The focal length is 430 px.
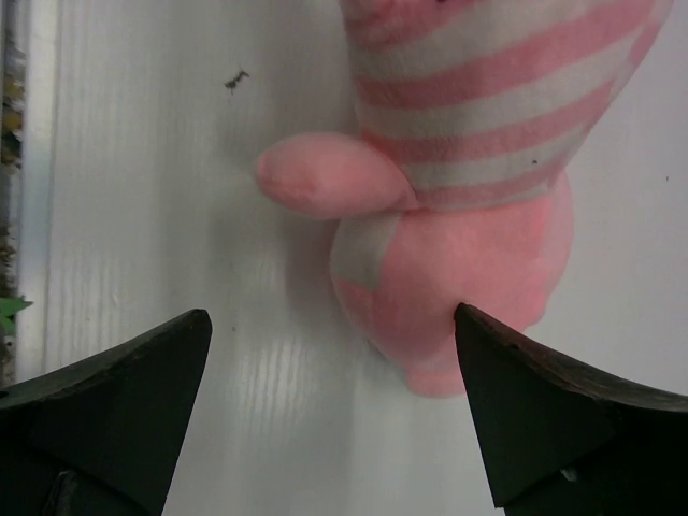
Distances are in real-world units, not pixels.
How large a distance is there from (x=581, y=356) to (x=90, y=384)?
280 mm

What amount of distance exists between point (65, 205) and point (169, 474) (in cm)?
12.4

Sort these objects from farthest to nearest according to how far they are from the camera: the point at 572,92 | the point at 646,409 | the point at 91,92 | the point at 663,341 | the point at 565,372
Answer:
the point at 663,341 → the point at 91,92 → the point at 572,92 → the point at 565,372 → the point at 646,409

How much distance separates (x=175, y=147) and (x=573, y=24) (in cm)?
15.7

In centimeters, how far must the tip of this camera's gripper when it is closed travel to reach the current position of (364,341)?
8.0

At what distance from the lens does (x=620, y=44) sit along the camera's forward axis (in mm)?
103

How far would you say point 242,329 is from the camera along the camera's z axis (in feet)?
0.668

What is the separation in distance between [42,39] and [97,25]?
0.90 inches

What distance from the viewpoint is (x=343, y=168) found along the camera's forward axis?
0.380ft

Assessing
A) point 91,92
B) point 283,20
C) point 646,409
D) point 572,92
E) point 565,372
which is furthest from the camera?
point 283,20

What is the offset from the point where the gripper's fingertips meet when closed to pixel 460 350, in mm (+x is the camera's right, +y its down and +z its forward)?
(43, 11, -7)

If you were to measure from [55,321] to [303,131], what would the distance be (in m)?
0.138

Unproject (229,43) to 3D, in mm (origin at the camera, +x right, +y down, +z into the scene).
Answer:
(-53, -99, 191)

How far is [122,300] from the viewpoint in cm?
18.6

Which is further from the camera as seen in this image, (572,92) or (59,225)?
(59,225)

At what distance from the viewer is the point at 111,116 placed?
179 millimetres

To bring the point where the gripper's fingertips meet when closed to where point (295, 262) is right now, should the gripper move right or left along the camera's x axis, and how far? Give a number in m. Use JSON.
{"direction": "left", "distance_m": 0.020}

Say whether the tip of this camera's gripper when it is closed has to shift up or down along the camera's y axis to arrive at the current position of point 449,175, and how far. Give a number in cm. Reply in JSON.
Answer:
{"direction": "up", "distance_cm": 4.4}

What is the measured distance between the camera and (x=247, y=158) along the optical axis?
19.8 centimetres

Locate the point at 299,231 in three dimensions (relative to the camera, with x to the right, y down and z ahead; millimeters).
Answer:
(-23, -14, 208)

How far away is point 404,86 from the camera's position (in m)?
0.109

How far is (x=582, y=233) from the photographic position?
26.4 cm

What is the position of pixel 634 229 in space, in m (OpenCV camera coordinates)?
(0.191, -0.021, 0.278)

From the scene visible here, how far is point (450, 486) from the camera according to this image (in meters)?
0.249

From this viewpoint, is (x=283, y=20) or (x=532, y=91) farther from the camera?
(x=283, y=20)

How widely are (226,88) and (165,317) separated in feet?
0.354

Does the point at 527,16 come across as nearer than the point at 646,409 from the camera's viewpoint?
No
